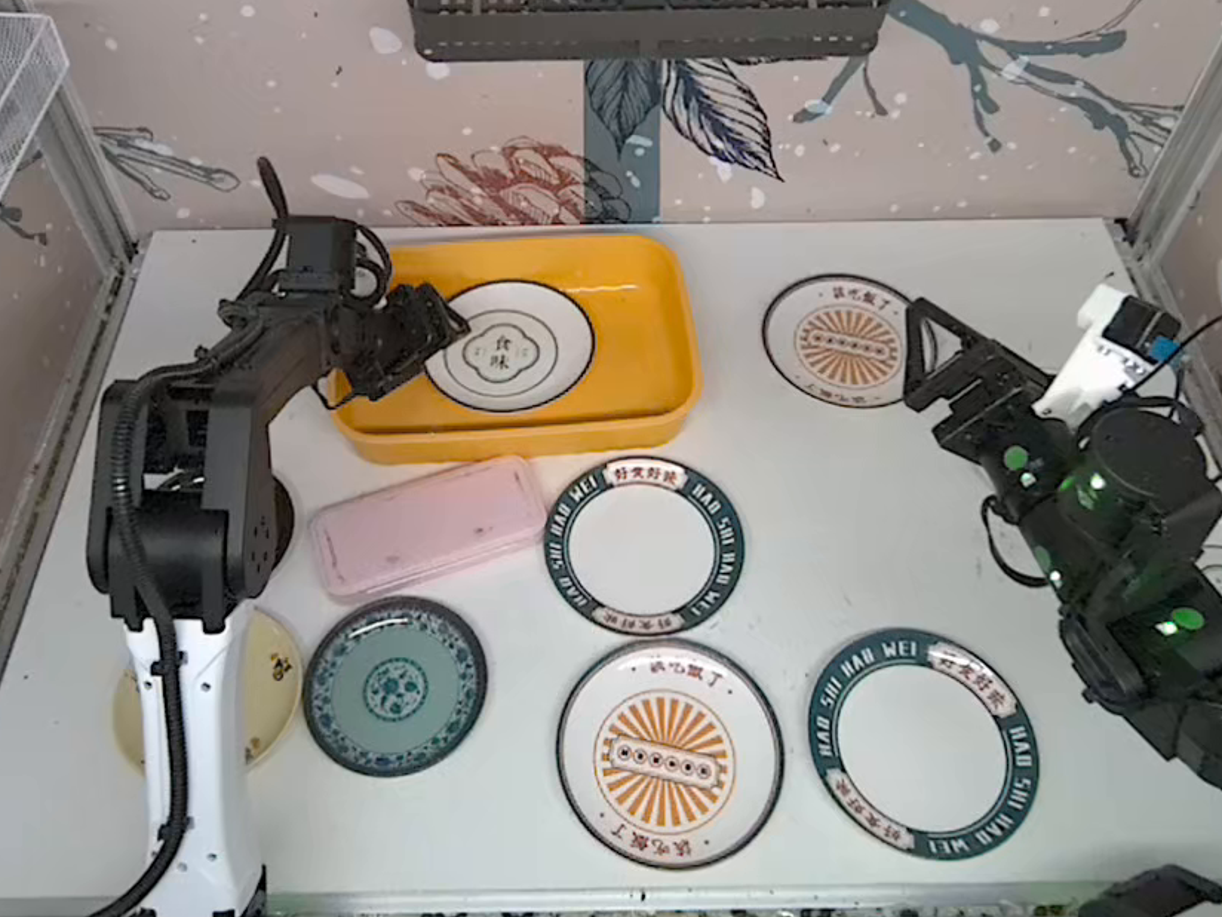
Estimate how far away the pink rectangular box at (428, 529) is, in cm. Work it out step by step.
Endpoints: (316, 570), (539, 488)
True span ≈ 20.7 cm
Span in the image = √((539 − 316)² + (570 − 488)²) = 238 px
Focal length ≈ 1080 px
Distance from the camera = focal length × true span / span in the image = 1080 × 20.7 / 238 = 93.9 cm
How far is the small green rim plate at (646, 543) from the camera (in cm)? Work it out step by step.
Endpoints: (545, 543), (746, 543)
True span ≈ 18.1 cm
Span in the image = 746 − 545 = 201 px
Distance from the camera = focal length × true span / span in the image = 1080 × 18.1 / 201 = 97.3 cm
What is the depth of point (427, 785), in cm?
84.1
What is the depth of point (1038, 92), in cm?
113.3
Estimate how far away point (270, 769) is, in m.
0.849
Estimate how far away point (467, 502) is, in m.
0.984
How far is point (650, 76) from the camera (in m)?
1.128
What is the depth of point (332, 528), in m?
0.962
